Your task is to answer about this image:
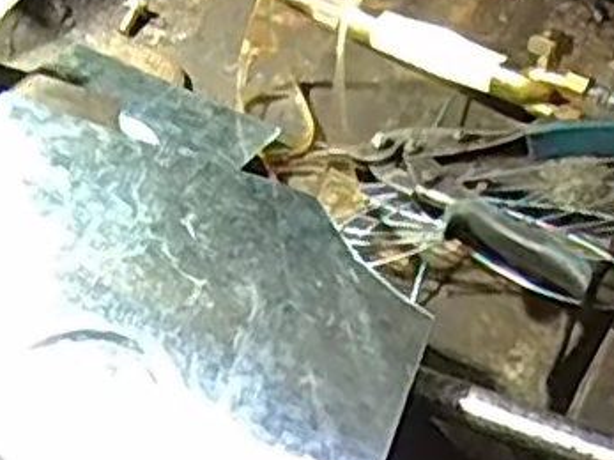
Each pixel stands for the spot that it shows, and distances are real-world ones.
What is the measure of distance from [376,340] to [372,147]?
0.688 feet

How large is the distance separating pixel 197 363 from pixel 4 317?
0.095 meters

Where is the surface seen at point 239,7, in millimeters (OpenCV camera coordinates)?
(-53, -176, 836)

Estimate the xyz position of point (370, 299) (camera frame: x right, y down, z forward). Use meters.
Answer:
(0.031, 0.035, 0.521)

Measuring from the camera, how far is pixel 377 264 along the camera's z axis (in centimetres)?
65.3

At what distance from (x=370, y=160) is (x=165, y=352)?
23.9 cm

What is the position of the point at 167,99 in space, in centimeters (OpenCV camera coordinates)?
(-9.5, -8.8, 71.7)

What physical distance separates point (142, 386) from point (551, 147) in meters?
0.303

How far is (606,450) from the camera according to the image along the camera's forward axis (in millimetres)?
460

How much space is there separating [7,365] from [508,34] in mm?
496

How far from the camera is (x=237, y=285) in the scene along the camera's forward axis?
52.4 cm

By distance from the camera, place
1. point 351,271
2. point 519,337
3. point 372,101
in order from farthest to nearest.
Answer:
point 372,101 > point 519,337 > point 351,271

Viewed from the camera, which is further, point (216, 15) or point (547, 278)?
point (216, 15)

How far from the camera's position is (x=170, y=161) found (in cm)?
57.4

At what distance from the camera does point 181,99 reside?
72.1cm

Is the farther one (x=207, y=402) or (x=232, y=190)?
(x=232, y=190)

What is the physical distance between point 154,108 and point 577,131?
27.8 cm

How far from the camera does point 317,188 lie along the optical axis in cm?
68.7

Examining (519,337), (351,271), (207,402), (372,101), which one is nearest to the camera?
(207,402)

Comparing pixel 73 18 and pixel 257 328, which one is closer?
pixel 257 328

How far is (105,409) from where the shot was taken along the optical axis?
0.482m

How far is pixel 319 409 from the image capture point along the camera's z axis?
0.480m

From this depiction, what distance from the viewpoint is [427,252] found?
25.93 inches
